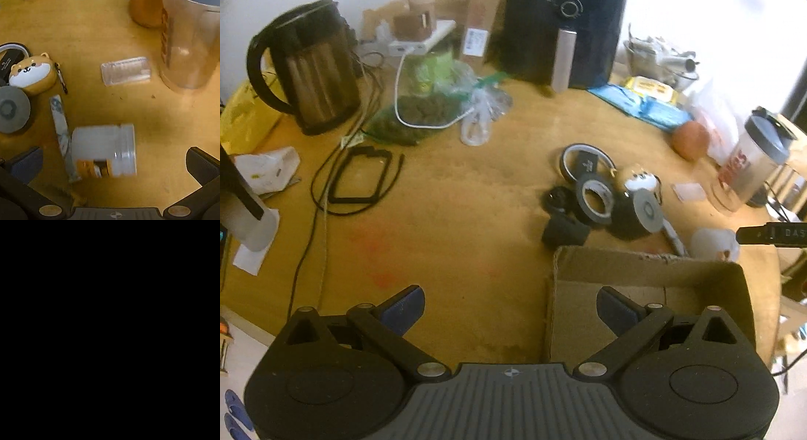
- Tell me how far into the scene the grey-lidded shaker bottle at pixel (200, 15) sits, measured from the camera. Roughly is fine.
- Roughly 16 centimetres from the viewpoint.
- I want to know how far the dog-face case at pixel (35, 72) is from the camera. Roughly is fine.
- It's about 27 centimetres away.
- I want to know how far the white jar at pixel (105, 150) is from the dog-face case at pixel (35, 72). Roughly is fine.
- Roughly 14 centimetres.
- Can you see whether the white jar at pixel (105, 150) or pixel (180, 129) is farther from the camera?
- Pixel (180, 129).
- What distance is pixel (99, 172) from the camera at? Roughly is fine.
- Depth: 21 centimetres.
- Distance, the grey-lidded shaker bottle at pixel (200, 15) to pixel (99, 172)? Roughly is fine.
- Roughly 17 centimetres.
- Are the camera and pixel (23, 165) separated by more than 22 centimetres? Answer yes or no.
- no
